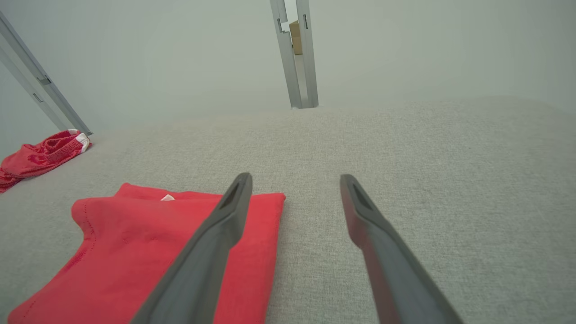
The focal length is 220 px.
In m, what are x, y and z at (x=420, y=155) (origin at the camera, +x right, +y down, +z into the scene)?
(0.159, -0.007, 0.267)

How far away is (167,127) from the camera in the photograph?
487 mm

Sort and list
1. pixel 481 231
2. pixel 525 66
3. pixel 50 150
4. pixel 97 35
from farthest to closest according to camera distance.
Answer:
1. pixel 97 35
2. pixel 525 66
3. pixel 50 150
4. pixel 481 231

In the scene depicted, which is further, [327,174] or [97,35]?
[97,35]

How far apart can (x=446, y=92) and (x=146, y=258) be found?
79.4 cm

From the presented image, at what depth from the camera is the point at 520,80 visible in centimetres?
59.2

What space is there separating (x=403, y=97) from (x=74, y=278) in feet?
2.57

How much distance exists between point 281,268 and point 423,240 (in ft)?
0.41

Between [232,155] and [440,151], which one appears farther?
[232,155]

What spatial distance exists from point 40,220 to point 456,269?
0.52m

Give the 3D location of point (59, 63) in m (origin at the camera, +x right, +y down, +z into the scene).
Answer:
(-0.874, -0.373, 0.799)

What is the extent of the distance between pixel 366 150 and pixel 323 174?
0.07 meters

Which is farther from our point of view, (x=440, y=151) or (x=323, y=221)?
(x=440, y=151)

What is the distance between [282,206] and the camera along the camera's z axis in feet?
0.74

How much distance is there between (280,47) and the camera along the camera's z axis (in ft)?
2.14

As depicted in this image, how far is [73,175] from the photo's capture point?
390mm

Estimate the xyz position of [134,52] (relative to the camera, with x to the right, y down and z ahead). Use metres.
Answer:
(-0.520, -0.365, 0.732)

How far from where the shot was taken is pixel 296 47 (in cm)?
64.9

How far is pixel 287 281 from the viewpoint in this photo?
0.604 ft

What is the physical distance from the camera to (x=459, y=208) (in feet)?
0.67

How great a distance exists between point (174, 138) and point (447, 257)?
17.50 inches

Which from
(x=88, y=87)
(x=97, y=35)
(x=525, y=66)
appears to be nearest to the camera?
(x=525, y=66)

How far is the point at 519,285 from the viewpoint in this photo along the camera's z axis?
151mm
